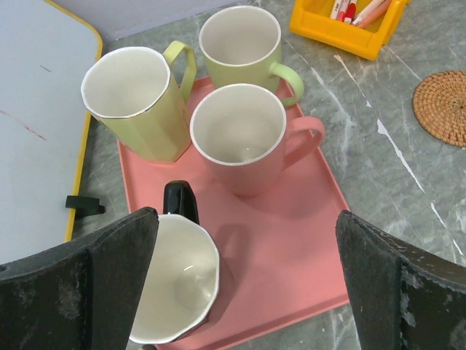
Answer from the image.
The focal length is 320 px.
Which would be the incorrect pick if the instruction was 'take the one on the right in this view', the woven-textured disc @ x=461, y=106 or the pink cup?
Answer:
the pink cup
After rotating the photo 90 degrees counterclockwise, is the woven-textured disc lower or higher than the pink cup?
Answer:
higher
